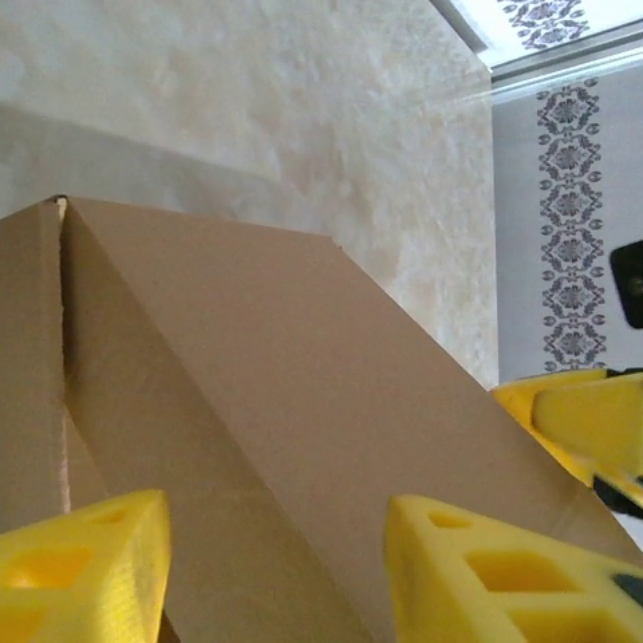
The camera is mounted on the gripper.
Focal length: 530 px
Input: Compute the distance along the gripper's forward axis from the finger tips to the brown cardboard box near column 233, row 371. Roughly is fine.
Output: Approximately 5 cm.
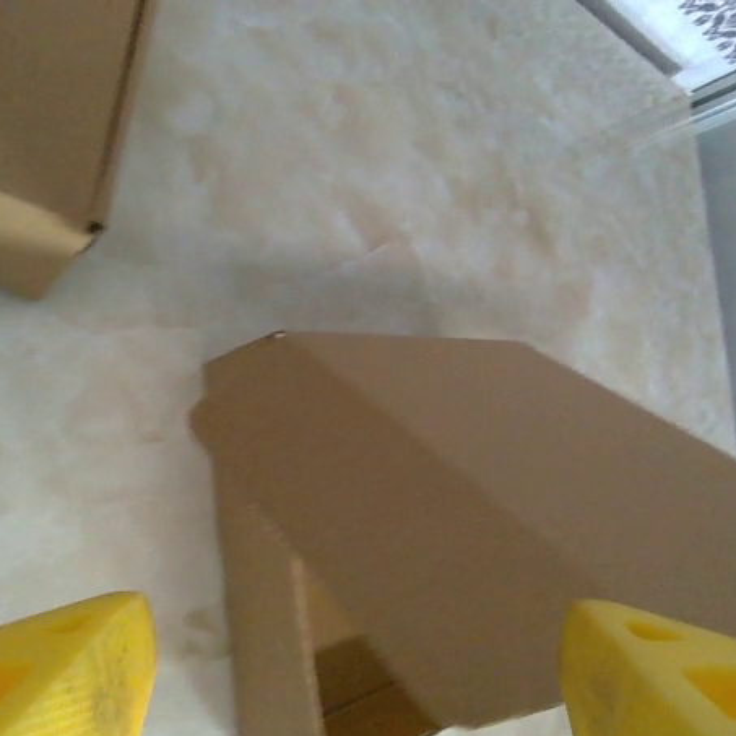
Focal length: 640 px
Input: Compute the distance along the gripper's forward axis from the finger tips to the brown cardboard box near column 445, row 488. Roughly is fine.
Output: Approximately 6 cm.
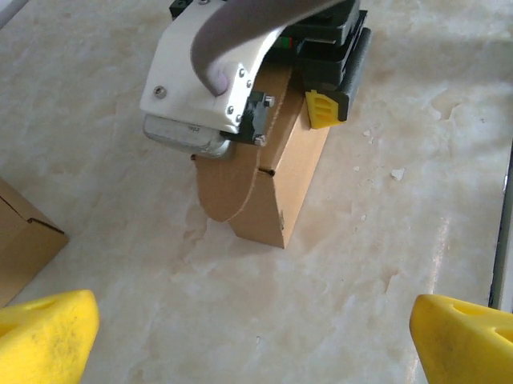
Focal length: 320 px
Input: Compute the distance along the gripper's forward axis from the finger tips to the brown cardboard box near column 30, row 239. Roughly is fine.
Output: Approximately 17 cm.
